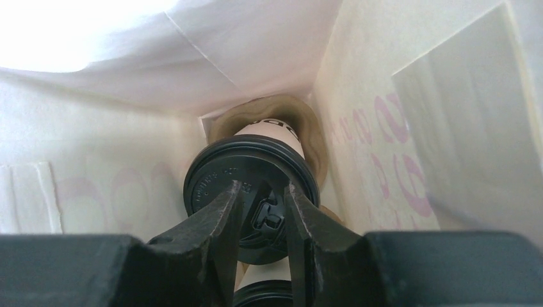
Depth estimate for the point at (215, 276), please. [cm]
approximately 7.1 centimeters

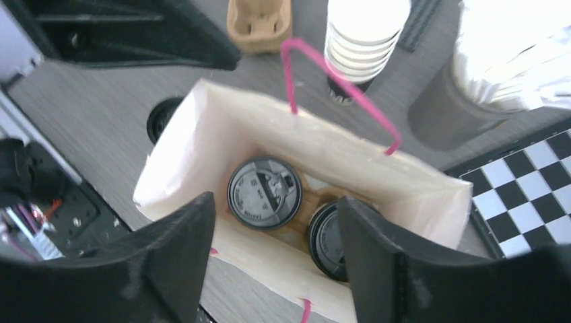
Depth estimate for the point at (262, 245), please. [cm]
approximately 31.5 centimeters

